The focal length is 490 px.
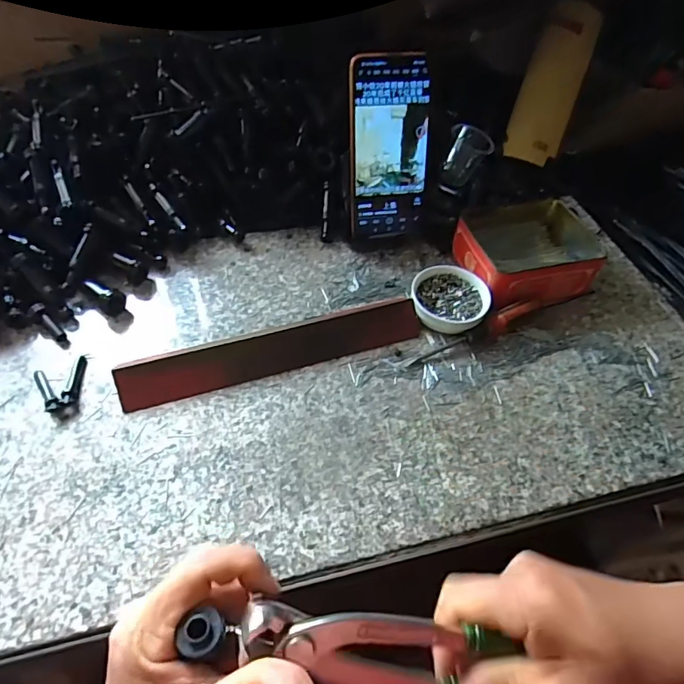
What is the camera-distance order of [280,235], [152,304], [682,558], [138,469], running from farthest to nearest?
1. [682,558]
2. [280,235]
3. [152,304]
4. [138,469]

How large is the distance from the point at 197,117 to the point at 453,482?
42.5cm

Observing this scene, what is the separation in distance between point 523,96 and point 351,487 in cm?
56.0

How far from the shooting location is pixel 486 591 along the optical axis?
23.3 centimetres

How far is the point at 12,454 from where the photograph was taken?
0.363 metres

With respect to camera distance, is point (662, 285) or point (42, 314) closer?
point (42, 314)

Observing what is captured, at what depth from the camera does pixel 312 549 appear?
33.1cm

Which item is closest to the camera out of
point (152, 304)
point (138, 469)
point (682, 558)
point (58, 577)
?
point (58, 577)

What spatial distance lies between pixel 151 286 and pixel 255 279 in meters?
0.103

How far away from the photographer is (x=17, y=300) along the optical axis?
43.2 cm

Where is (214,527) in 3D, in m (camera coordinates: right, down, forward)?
(-0.088, 0.128, 0.336)

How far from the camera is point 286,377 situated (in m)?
0.420

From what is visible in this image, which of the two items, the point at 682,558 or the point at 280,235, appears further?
the point at 682,558

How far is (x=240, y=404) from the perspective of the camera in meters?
0.400

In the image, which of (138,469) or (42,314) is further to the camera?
(42,314)

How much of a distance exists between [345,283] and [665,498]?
0.632 m

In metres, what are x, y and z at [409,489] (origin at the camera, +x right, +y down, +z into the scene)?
(0.050, 0.109, 0.362)

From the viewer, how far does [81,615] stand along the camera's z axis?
0.300 m

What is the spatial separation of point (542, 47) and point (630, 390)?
45.5 cm

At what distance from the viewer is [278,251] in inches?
20.58

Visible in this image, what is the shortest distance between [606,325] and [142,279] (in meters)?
0.459

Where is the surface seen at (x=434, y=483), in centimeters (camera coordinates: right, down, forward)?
(6.9, 10.6, 36.6)

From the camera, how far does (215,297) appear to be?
476mm
